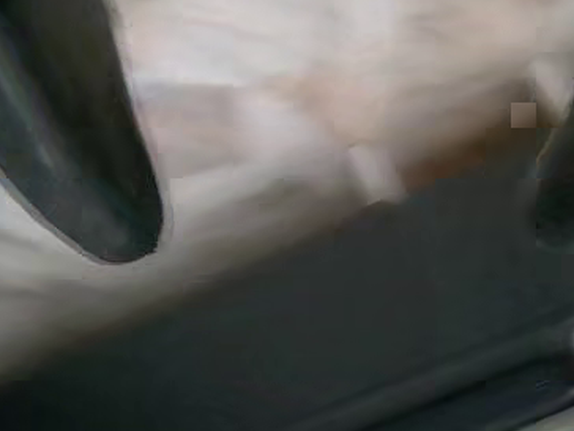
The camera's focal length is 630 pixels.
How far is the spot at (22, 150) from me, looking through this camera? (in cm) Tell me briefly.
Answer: I'd estimate 6.6 cm.
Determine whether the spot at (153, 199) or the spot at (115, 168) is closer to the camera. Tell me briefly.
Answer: That's the spot at (115, 168).
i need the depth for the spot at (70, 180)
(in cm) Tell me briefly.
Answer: Estimated at 7.3 cm.
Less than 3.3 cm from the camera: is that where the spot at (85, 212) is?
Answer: no
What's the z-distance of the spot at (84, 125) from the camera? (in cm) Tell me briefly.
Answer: 6.9 cm from the camera.
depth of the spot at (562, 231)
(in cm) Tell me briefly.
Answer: Around 11.0 cm.
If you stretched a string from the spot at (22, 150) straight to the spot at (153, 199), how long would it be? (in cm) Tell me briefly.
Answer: I get 4.1 cm.
